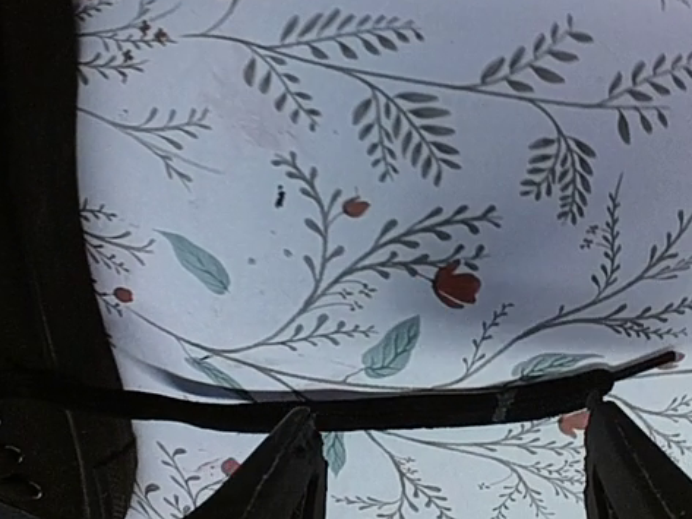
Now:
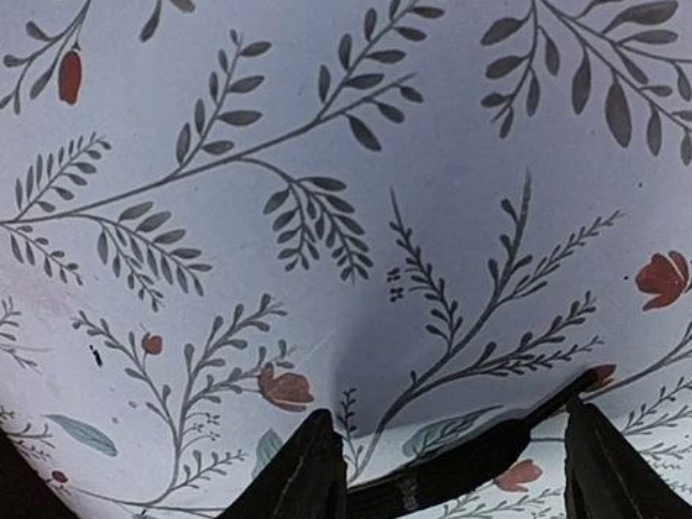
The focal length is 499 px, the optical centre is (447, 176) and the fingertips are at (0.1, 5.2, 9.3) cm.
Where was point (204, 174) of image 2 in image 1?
[497, 99]
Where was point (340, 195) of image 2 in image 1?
[588, 160]
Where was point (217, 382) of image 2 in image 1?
[398, 260]
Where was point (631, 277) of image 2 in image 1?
out of view
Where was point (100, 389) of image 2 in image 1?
[258, 227]
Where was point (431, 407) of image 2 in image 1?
[555, 339]
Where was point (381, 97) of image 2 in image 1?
[645, 111]
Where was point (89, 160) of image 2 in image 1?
[394, 38]
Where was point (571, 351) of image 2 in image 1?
[666, 332]
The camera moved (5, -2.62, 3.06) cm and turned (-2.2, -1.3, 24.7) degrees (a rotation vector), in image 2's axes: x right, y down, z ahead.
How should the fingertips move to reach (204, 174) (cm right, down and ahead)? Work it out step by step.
In image 1: (497, 99)
Lens distortion: too large to triangulate
Depth ≈ 8.6 cm
Right of the camera ≈ -4.5 cm
Down from the camera ≈ 0.0 cm
From the fingertips = (right, down, depth) - fingertips = (-4.5, 0.0, 8.6) - (0.1, 5.2, 9.3) = (-4.6, -5.2, -0.7) cm
Between the fingers? no
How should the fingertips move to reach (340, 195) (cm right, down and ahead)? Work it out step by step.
In image 1: (588, 160)
Lens distortion: small
With the camera's turn undone = (588, 160) rotated by (2.2, 1.3, -24.7) degrees = (577, 81)
Shift in x = 577 - 340 = 237 px
Pixels from centre = 577 - 447 = 130 px
Depth = (focal length · move right - pixels from centre · move ahead) / shift = (499 · 5 - 130 · 3.06) / 237 = (2495 - 397.8) / 237 = 2097.2 / 237 = 8.8 cm
Right of the camera = (x - centre x) · depth / focal length = (340 - 447) · 8.8 / 499 = -1.9 cm
Down from the camera = (y - centre y) · depth / focal length = (195 - 176) · 8.8 / 499 = 0.3 cm
From the fingertips = (right, down, depth) - fingertips = (-1.9, 0.3, 8.8) - (0.1, 5.2, 9.3) = (-2.0, -4.9, -0.5) cm
Between the fingers? no
